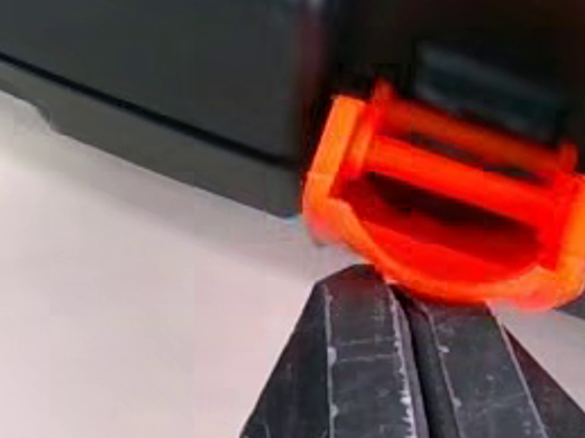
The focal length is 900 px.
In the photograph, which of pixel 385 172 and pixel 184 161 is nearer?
pixel 385 172

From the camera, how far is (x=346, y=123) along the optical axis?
0.275 feet

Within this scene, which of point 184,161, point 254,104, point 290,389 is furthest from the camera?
point 184,161

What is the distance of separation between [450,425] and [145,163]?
0.08 metres

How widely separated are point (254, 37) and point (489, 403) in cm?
4.0

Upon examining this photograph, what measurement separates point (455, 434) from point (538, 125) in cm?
3.2

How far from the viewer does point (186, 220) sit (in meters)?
0.14

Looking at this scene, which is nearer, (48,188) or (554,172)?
(554,172)

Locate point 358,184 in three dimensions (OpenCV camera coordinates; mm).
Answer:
(6, -3, 88)

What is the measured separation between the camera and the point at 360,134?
0.08 meters

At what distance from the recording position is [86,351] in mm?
128

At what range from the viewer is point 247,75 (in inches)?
3.64

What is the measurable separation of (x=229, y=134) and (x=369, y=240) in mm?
27

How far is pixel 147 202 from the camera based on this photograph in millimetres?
137

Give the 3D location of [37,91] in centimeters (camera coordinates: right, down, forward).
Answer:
(-3.4, -1.7, 12.1)

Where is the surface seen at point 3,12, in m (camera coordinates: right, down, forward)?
(-0.031, -0.022, 0.100)

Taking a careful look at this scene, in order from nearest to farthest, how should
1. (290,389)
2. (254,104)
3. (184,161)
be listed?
(290,389), (254,104), (184,161)

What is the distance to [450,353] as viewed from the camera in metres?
0.08

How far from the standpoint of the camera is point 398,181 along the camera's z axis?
0.09 meters

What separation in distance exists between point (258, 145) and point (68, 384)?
47 mm

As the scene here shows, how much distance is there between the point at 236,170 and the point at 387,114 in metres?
0.04

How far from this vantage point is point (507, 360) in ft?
0.26

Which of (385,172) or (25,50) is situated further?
(25,50)
